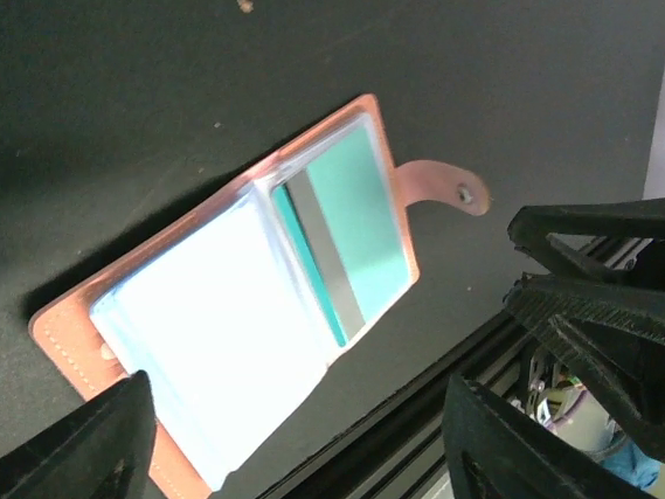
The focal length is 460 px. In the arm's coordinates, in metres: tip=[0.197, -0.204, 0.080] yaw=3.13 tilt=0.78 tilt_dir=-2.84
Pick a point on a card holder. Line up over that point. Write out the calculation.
Card holder: pixel (291, 185)
Going straight down, the gripper lands at: (157, 316)
Error right in the picture: about 0.057 m
Error up in the picture: about 0.036 m
Picture right, in the arm's axes = (cos(yaw), sin(yaw)) = (cos(3.13), sin(3.13)) = (-1.000, 0.012)
Picture up, in the arm's axes = (-sin(yaw), cos(yaw)) = (-0.012, -1.000)
Move = error right * picture right + error up * picture up = 0.057 * (-1.000, 0.012) + 0.036 * (-0.012, -1.000) = (-0.057, -0.035) m
Target = tip + move = (0.197, -0.204) + (-0.057, -0.035) = (0.140, -0.239) m
Distance to move = sqrt((-0.057)^2 + (-0.035)^2) = 0.067 m
Lined up before the move (within 0.02 m)? 0.067 >= 0.02, so no
